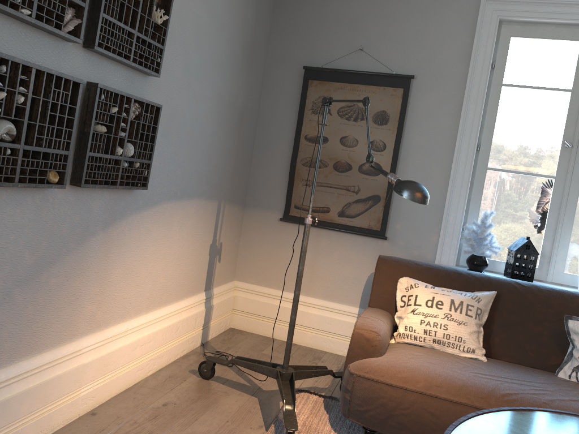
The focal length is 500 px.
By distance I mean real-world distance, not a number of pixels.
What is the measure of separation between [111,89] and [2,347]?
106 cm

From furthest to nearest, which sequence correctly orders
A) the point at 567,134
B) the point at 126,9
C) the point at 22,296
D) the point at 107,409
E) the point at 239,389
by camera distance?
the point at 567,134 → the point at 239,389 → the point at 107,409 → the point at 126,9 → the point at 22,296

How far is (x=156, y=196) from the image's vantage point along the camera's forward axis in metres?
2.62

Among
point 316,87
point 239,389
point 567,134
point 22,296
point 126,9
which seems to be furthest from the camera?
point 316,87

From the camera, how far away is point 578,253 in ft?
10.5

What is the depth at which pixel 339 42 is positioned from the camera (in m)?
3.58

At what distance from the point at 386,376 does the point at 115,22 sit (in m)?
1.89

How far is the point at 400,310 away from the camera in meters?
2.76

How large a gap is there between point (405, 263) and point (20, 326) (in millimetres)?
1985

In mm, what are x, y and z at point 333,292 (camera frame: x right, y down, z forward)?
(316, 546, 3643)

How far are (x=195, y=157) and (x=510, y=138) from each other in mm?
2050

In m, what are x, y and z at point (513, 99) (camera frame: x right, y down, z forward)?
(1.47, -0.77, 3.30)

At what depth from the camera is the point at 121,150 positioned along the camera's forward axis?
2167 millimetres

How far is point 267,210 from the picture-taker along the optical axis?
3.77 metres

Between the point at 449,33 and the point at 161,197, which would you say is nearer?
the point at 161,197

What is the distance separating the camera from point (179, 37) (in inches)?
101

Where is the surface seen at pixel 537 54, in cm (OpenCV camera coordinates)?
(161, -106, 325)

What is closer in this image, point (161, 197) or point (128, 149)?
point (128, 149)

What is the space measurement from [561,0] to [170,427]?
3.32 metres

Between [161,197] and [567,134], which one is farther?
[567,134]

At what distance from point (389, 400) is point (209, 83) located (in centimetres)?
198

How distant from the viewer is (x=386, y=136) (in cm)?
346

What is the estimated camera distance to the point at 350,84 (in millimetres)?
3514
